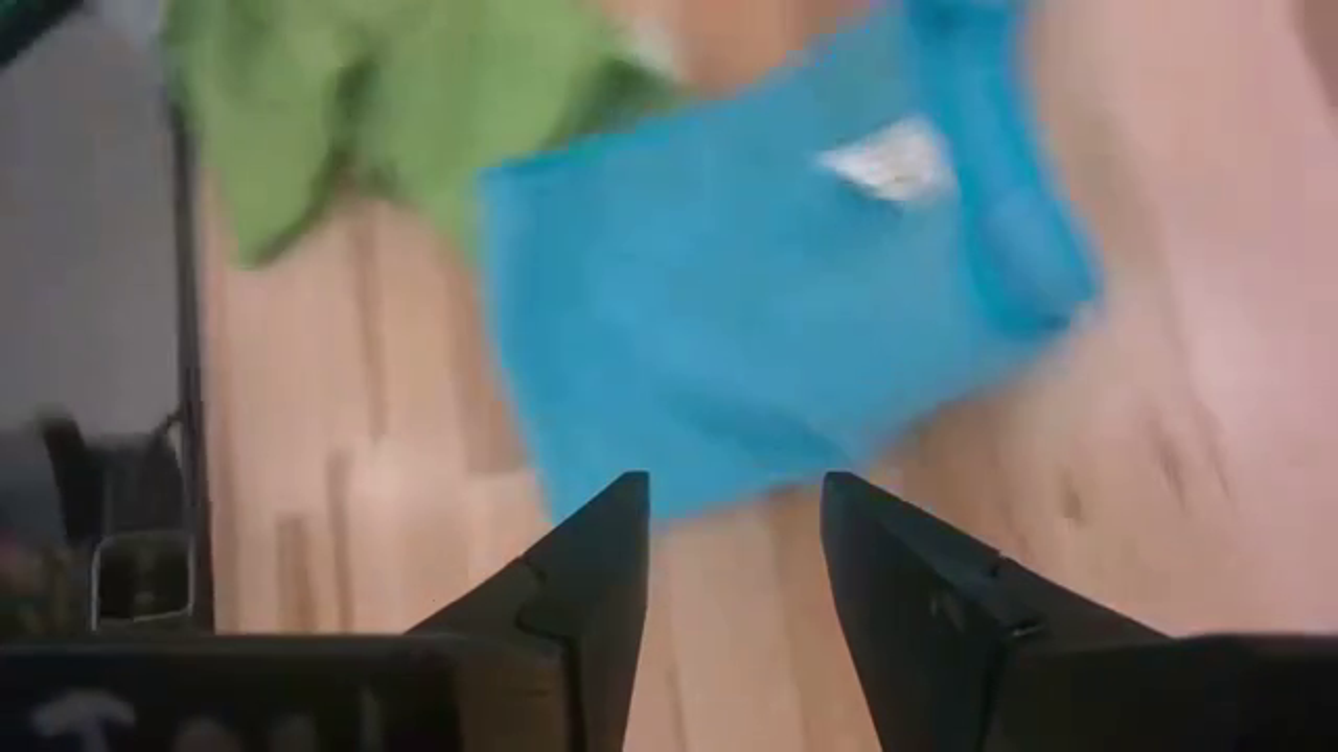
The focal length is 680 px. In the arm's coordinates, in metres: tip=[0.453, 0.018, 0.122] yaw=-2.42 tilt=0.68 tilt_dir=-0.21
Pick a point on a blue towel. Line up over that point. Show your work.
Blue towel: at (787, 264)
Where the gripper would land: (872, 497)
Gap right in the image ~ -0.020 m
Gap up in the image ~ 0.076 m
Image right, in the arm's axes = (cos(yaw), sin(yaw)) = (cos(-2.42), sin(-2.42)) = (-0.751, -0.661)
Image up, in the arm's axes = (-sin(yaw), cos(yaw)) = (0.661, -0.751)
Move = gap right * image right + gap up * image up = -0.020 * (-0.751, -0.661) + 0.076 * (0.661, -0.751) = (0.065, -0.044) m
Target = tip + move = (0.453, 0.018) + (0.065, -0.044) = (0.518, -0.026) m
Distance to move = sqrt(0.065**2 + (-0.044)**2) = 0.078 m
Lined up before the move (within 0.02 m)? 0.078 >= 0.02, so no
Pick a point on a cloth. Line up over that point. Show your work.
Cloth: at (402, 90)
Where the gripper would land: (872, 497)
Gap right in the image ~ -0.194 m
Gap up in the image ~ 0.181 m
Image right, in the arm's axes = (cos(yaw), sin(yaw)) = (cos(-2.42), sin(-2.42)) = (-0.751, -0.661)
Image up, in the arm's axes = (-sin(yaw), cos(yaw)) = (0.661, -0.751)
Move = gap right * image right + gap up * image up = -0.194 * (-0.751, -0.661) + 0.181 * (0.661, -0.751) = (0.265, -0.008) m
Target = tip + move = (0.453, 0.018) + (0.265, -0.008) = (0.718, 0.010) m
Distance to move = sqrt(0.265**2 + (-0.008)**2) = 0.265 m
Lined up before the move (within 0.02 m)? 0.265 >= 0.02, so no
